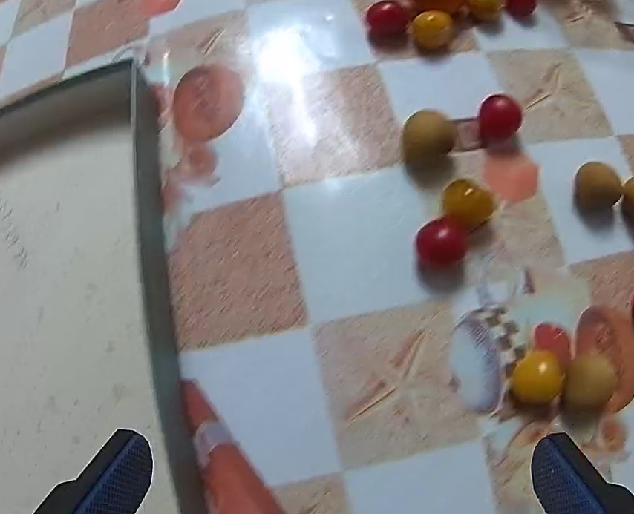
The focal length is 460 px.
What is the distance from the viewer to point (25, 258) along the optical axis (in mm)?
214

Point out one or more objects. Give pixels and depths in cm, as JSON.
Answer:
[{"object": "checkered tablecloth", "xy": [395, 509], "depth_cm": 17.6}, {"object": "shallow cream tray", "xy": [24, 316], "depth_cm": 20.5}]

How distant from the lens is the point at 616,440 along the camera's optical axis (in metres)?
0.17

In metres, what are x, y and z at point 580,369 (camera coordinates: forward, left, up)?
(0.169, -0.113, -0.046)

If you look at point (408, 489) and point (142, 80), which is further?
point (142, 80)

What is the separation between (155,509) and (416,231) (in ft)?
0.58

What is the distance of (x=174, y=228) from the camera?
21.8cm

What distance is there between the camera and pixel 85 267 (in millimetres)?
211

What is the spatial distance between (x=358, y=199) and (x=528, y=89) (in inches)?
4.80

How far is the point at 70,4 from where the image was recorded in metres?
0.28

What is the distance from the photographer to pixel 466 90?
23.0cm

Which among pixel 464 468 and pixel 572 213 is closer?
pixel 464 468

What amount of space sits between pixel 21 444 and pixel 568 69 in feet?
1.22

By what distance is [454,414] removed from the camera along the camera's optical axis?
186 millimetres

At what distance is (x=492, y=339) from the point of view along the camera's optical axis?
193mm

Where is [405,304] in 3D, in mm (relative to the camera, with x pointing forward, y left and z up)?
(200, -39, -21)

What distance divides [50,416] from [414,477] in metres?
0.18

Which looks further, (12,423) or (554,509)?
(12,423)
